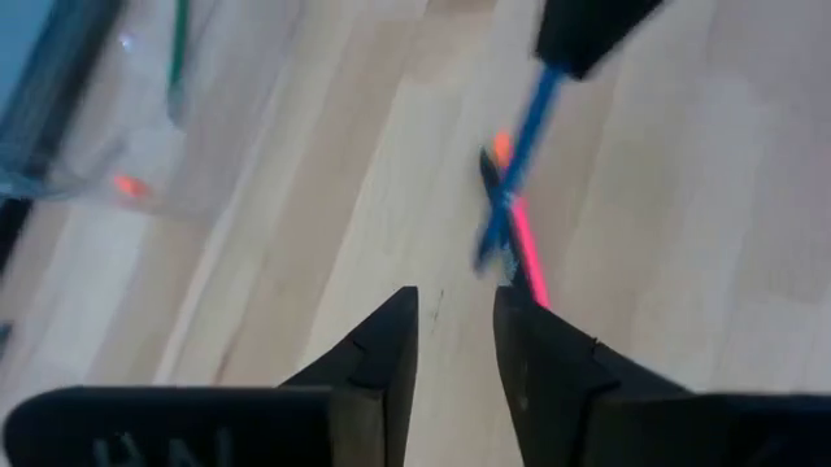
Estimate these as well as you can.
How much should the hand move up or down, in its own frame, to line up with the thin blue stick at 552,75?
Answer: 2.3 in up.
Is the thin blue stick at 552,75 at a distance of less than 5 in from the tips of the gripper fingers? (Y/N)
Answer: Y.
